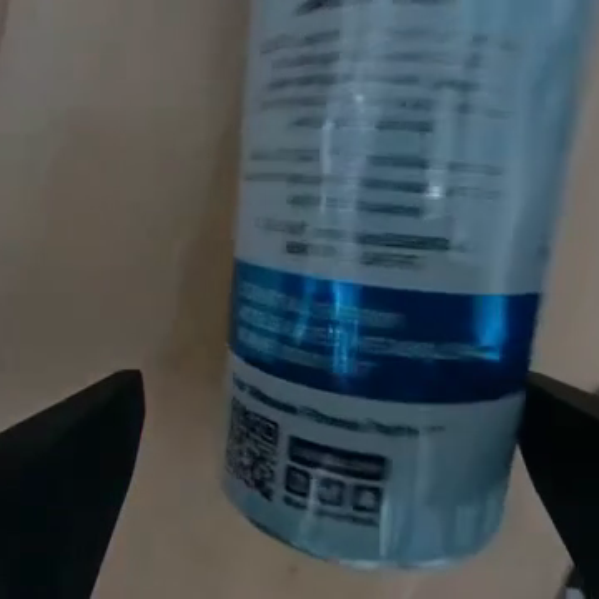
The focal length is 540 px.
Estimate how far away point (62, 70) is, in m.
0.110
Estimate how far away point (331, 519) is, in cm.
8.2
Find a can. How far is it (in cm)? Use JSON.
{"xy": [413, 92], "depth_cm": 7.2}
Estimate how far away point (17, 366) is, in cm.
12.0
